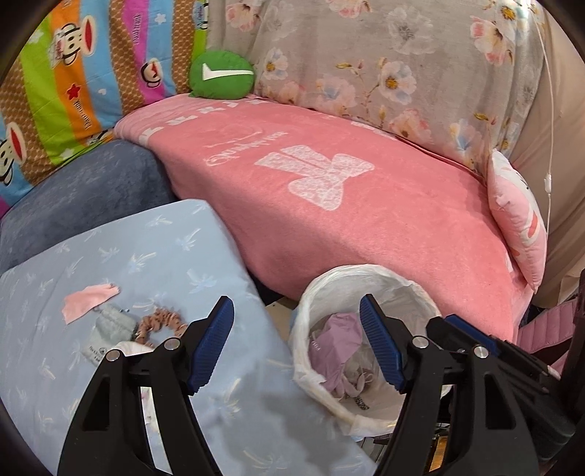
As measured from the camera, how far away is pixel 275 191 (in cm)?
40.7

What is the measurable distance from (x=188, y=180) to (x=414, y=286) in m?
0.561

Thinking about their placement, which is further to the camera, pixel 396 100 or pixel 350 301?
pixel 396 100

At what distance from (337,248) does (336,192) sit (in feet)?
0.415

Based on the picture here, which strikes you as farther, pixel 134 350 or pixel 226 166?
pixel 226 166

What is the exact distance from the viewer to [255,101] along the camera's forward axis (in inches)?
36.41

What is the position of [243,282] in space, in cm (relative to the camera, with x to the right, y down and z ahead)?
(-7.8, 6.2, 31.5)

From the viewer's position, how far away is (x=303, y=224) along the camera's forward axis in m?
0.386

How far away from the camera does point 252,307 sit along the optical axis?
0.291m

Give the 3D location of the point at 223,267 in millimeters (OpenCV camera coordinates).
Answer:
(-112, 42, 328)

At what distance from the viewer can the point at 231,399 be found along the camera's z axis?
7.77 inches

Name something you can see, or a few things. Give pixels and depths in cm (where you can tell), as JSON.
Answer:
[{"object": "green round cushion", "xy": [221, 74], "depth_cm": 84.6}, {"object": "pink pillow", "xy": [519, 216]}, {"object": "peach scrunchie", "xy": [157, 323], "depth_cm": 23.3}, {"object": "dark blue cushion", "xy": [84, 190]}, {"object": "white-lined trash bin", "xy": [413, 289], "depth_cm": 32.3}, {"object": "crumpled purple wrapper", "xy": [339, 333], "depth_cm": 35.8}]

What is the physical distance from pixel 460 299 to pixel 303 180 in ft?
1.224

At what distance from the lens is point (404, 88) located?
633 mm

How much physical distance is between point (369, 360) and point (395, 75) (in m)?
0.919

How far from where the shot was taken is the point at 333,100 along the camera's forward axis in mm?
837

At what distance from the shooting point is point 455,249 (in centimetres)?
37.4

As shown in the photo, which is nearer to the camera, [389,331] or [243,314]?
[389,331]
